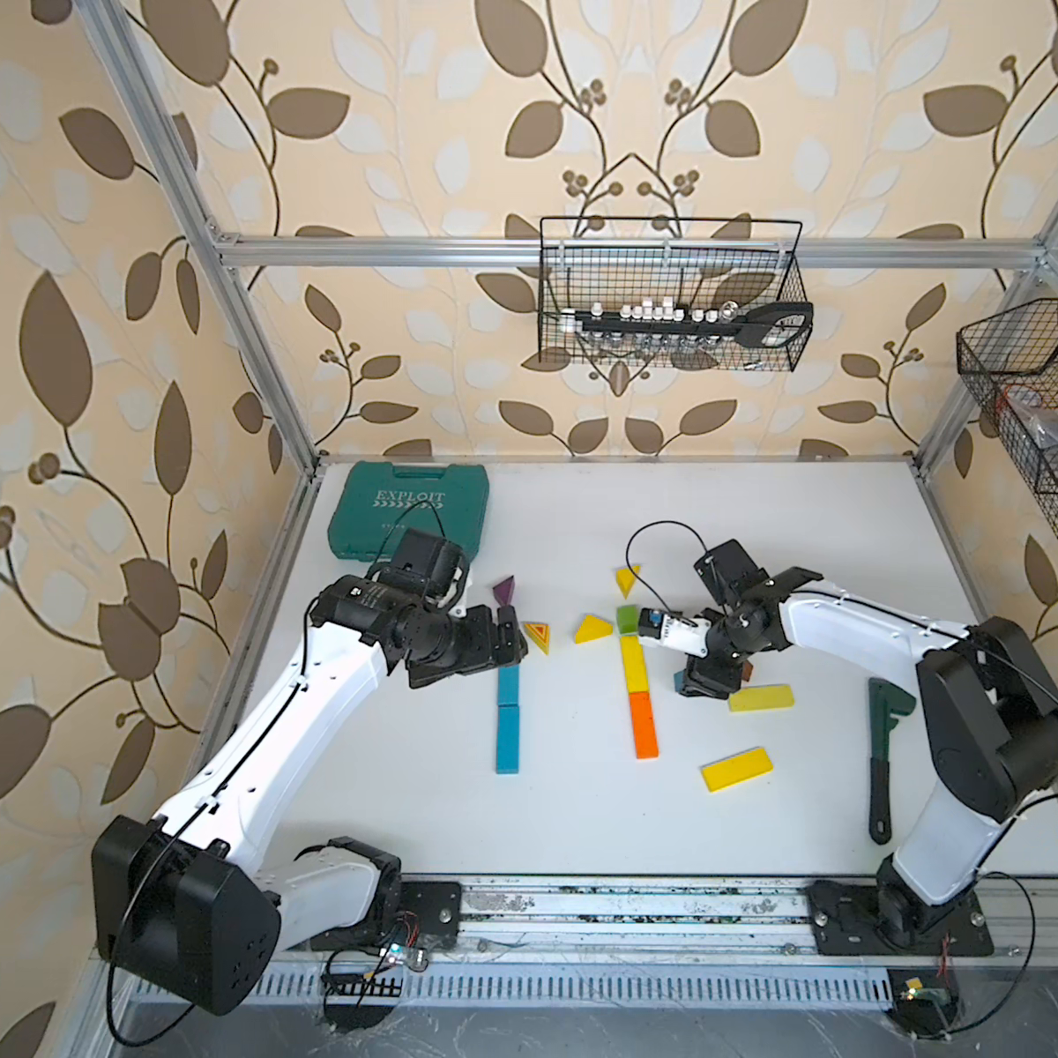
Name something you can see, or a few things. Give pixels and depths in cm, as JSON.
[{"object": "orange rectangular block", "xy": [643, 716], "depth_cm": 90.5}, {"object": "green plastic tool case", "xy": [378, 506], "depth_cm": 109.6}, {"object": "socket bit holder strip", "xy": [750, 325], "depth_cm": 84.2}, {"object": "green handled tool", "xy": [886, 704], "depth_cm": 90.4}, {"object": "clear plastic bag", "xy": [1046, 426], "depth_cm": 74.1}, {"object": "yellow long block", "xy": [725, 773], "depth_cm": 86.1}]
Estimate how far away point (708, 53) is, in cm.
76.8
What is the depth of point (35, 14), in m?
0.66
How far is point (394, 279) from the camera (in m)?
0.99
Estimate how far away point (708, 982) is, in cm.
71.7
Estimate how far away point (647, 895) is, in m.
0.78
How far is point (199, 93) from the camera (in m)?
0.80
